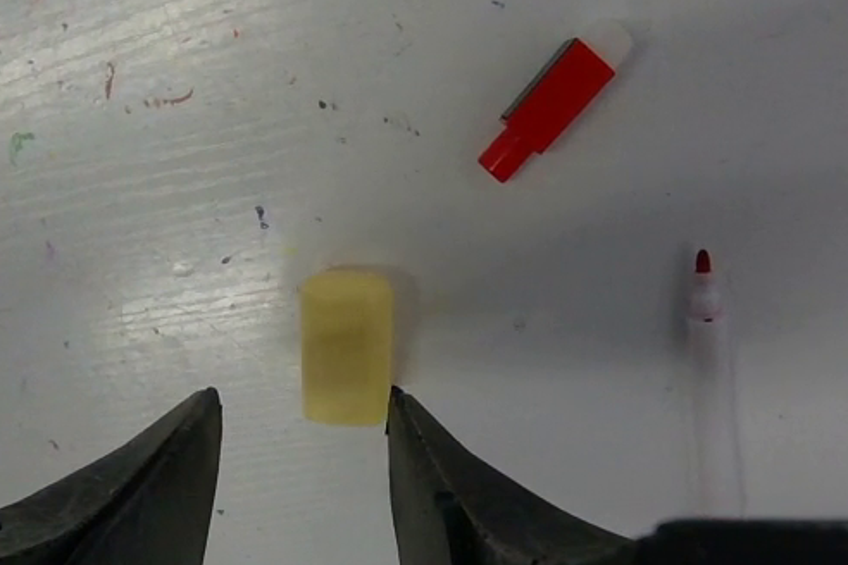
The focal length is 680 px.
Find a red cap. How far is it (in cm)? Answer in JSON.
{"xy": [566, 85], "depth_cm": 14.9}
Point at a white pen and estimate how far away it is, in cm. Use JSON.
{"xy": [719, 469], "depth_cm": 19.0}
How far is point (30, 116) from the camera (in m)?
0.179
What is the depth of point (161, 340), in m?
0.199
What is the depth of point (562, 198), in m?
0.169
